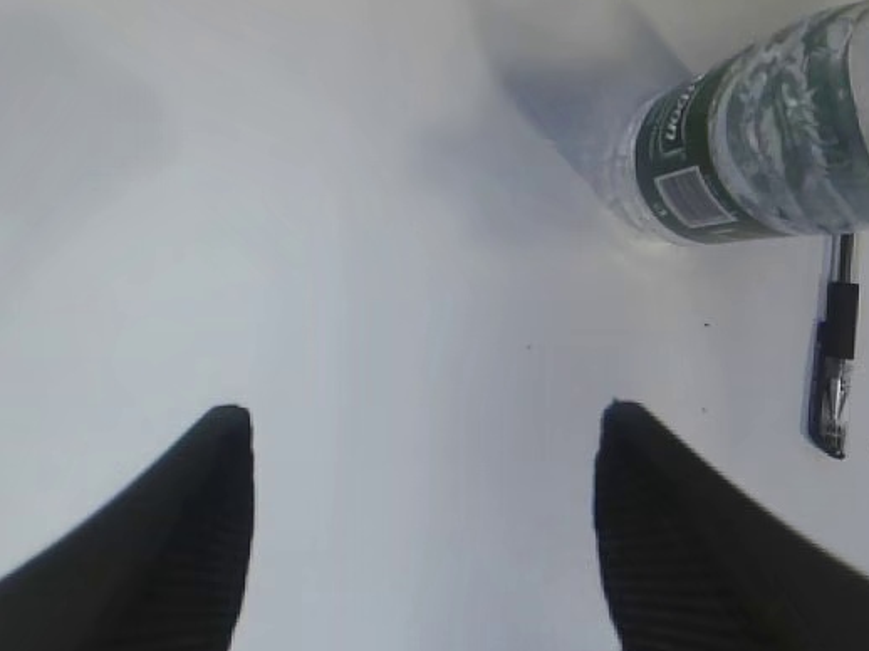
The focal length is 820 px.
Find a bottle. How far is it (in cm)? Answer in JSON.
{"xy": [814, 135], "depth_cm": 20.6}
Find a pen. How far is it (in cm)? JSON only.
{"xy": [836, 339], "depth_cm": 32.7}
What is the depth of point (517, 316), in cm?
31.4
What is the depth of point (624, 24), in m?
0.326
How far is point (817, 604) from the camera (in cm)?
7.1
